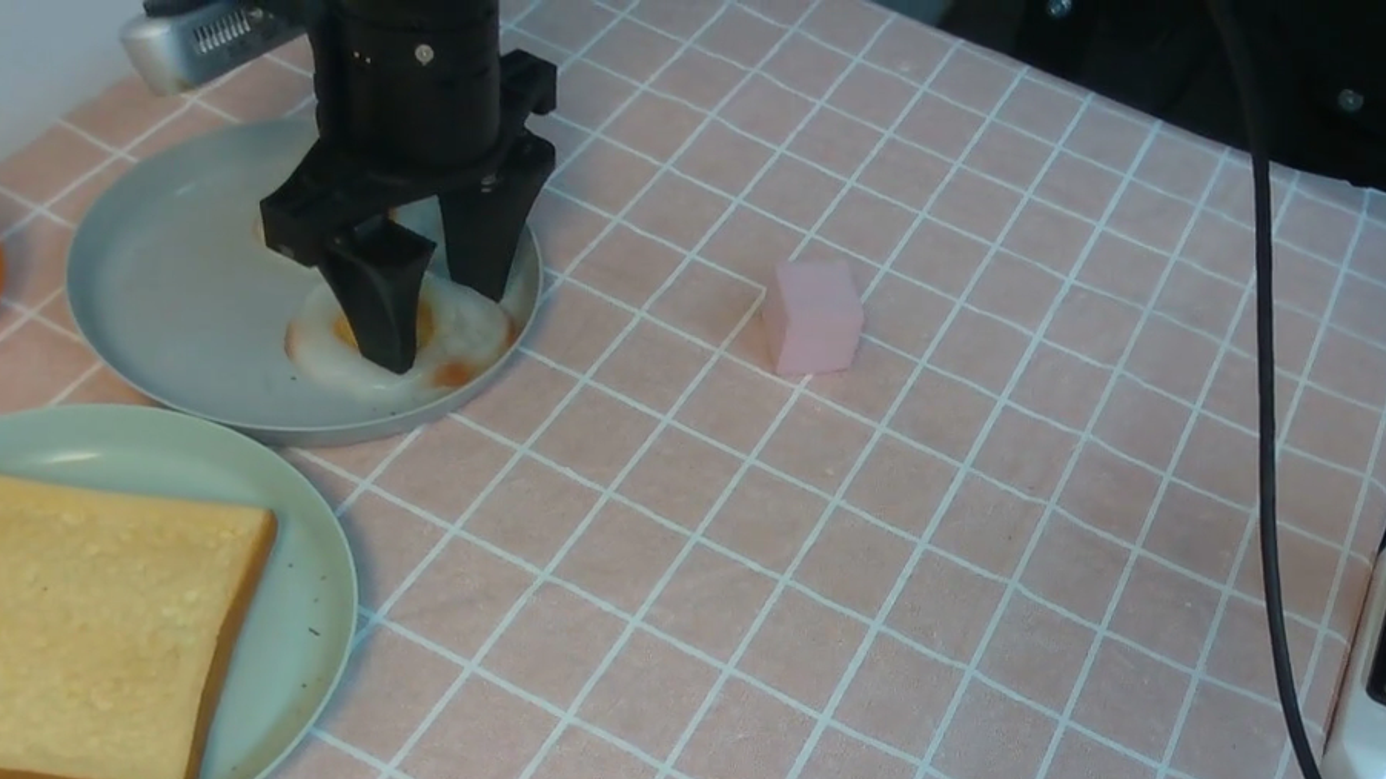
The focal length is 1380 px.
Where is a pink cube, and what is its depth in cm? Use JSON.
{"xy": [809, 297], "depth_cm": 61.7}
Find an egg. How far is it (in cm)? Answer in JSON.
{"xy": [461, 320], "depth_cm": 59.4}
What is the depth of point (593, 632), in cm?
53.3
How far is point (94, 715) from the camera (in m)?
0.45
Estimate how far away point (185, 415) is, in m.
0.54
